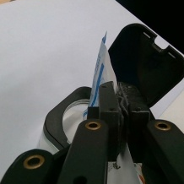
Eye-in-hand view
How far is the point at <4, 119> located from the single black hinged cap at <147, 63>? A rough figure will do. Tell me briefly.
Straight line: 19 cm.

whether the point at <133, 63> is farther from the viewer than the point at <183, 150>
Yes.

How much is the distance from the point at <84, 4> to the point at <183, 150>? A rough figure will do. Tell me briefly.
About 45 cm.

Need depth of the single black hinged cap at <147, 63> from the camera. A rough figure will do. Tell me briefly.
18 cm.

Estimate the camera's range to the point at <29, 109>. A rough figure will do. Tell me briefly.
26 cm, roughly.

